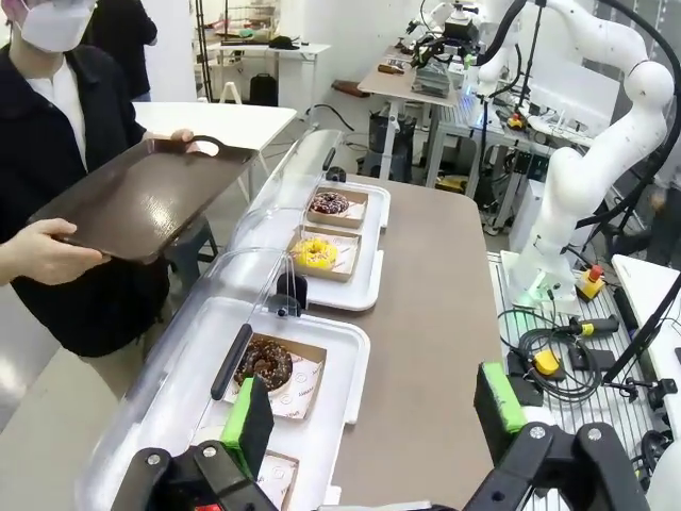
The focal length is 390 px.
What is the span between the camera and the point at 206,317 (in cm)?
63.0

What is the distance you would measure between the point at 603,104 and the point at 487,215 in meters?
1.168

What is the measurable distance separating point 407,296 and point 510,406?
28.45 inches

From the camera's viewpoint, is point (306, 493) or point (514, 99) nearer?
point (306, 493)

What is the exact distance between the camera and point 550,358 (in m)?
0.824

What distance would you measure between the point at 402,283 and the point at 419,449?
399mm

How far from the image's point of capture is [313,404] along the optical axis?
0.558 meters

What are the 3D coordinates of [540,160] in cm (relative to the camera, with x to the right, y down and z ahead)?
(137.4, -68.5, 223.8)

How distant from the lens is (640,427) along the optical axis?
688 mm

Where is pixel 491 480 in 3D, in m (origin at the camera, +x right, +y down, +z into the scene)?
(0.036, 0.048, 0.072)

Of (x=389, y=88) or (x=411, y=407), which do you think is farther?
(x=389, y=88)

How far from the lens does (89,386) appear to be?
54.78 inches

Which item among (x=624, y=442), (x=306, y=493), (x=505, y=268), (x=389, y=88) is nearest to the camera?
(x=306, y=493)

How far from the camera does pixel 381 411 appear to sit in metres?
0.576

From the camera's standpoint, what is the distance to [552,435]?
0.268 feet

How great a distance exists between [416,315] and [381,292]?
0.090 metres

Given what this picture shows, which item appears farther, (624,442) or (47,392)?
(47,392)

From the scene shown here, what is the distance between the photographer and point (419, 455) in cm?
52.1

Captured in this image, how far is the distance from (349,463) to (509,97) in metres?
2.808

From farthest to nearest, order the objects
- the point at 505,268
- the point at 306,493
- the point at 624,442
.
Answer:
the point at 505,268
the point at 624,442
the point at 306,493

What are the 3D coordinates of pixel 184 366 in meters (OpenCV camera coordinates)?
(-0.226, 0.157, 0.547)

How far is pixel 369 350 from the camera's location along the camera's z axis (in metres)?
0.674

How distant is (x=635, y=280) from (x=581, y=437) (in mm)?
1269
